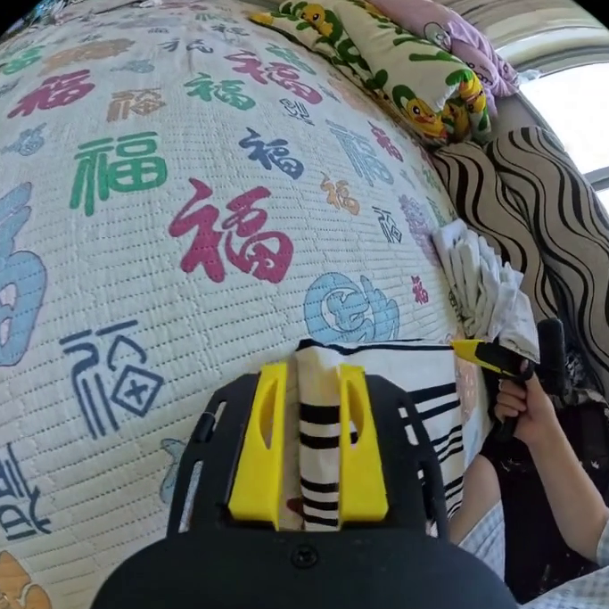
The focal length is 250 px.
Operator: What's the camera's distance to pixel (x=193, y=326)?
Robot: Roughly 205 mm.
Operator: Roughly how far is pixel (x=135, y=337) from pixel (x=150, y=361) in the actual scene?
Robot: 24 mm or so.
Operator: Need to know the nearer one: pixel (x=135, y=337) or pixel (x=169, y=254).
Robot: Pixel (x=135, y=337) is the nearer one.
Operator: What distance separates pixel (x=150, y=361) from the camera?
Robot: Roughly 177 mm.
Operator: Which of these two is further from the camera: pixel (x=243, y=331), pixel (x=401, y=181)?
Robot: The more distant is pixel (x=401, y=181).
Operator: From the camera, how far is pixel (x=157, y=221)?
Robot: 218 mm.
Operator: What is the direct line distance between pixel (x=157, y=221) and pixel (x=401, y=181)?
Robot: Estimated: 598 mm.
